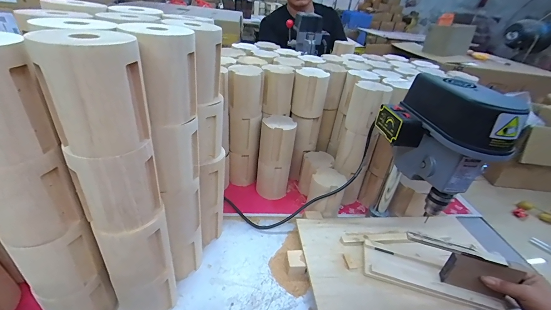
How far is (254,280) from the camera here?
0.476 m

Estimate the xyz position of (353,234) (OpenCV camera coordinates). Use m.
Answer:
(0.164, 0.166, 0.552)

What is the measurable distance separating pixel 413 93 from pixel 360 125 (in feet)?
0.455

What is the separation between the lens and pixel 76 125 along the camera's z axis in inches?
8.96

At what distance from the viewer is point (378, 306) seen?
0.430 m

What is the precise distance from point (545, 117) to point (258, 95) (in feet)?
3.198

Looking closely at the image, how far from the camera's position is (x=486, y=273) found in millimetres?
433

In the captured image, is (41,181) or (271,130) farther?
(271,130)

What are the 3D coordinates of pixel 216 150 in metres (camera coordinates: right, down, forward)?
(-0.101, -0.008, 0.447)

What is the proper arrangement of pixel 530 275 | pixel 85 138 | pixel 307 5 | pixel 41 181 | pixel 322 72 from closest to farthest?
pixel 85 138
pixel 41 181
pixel 530 275
pixel 322 72
pixel 307 5

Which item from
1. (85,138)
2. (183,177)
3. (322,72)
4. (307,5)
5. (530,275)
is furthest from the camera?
(307,5)

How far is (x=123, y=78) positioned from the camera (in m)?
0.227

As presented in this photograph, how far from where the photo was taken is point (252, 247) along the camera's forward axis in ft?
1.761

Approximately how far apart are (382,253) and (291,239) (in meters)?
0.180

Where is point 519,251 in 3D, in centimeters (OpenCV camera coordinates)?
(56.2, 22.3, 60.6)

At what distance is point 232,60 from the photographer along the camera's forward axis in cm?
61.8

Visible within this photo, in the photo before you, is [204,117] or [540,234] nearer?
[204,117]

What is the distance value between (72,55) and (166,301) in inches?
13.91

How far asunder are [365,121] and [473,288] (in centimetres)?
35.7

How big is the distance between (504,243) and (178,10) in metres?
2.617

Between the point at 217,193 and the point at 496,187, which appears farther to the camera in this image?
the point at 496,187

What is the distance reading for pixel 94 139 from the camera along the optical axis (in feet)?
0.766

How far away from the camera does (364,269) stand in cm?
47.8
